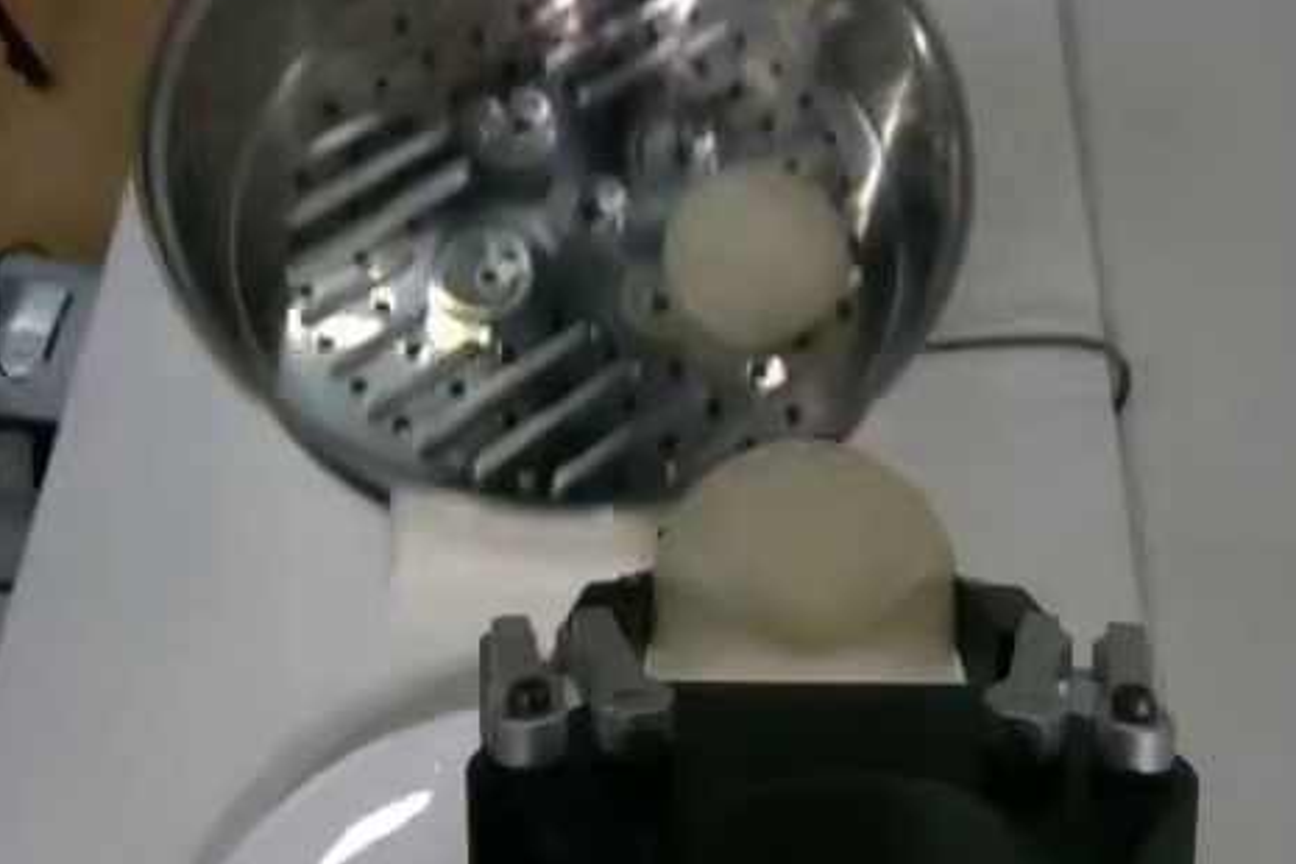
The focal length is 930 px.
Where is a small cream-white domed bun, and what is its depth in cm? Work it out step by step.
Location: (756, 260)
Opposite edges: (689, 321), (819, 191)
Size in the image = √((819 − 689)² + (321 − 191)²) = 184 px
Physical size ≈ 7.5 cm
Depth = focal length × physical size / size in the image = 930 × 7.5 / 184 = 37.9 cm
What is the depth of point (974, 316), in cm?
58.2
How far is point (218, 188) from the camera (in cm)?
34.7
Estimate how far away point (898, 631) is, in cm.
22.7
